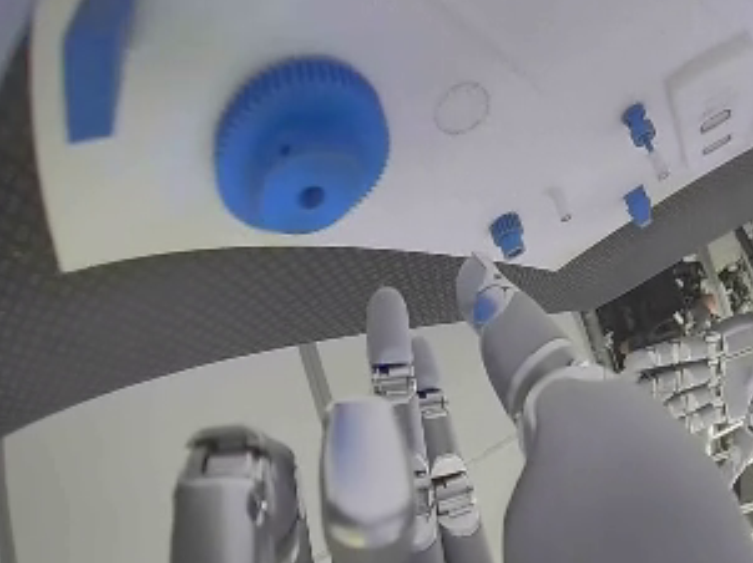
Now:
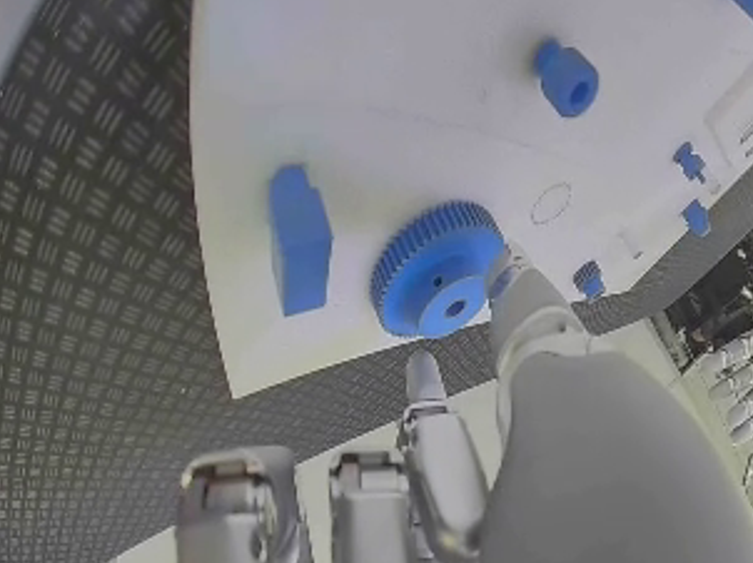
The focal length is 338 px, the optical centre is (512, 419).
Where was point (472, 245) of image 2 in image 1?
[339, 115]
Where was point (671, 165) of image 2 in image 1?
[618, 126]
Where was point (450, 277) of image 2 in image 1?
[301, 147]
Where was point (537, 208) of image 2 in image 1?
[442, 108]
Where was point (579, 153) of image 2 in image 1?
[503, 51]
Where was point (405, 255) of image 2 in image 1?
[249, 108]
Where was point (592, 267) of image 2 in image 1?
[512, 221]
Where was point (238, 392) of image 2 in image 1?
[66, 265]
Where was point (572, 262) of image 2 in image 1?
[489, 206]
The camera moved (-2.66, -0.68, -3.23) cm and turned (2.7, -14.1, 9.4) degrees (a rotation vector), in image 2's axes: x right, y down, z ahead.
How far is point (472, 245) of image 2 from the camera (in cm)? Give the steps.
Same point in image 1: (339, 115)
Lens distortion: too large to triangulate
Depth: about 12.5 cm
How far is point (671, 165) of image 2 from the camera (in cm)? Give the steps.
Same point in image 1: (618, 126)
Lens distortion: too large to triangulate
Depth: about 18.3 cm
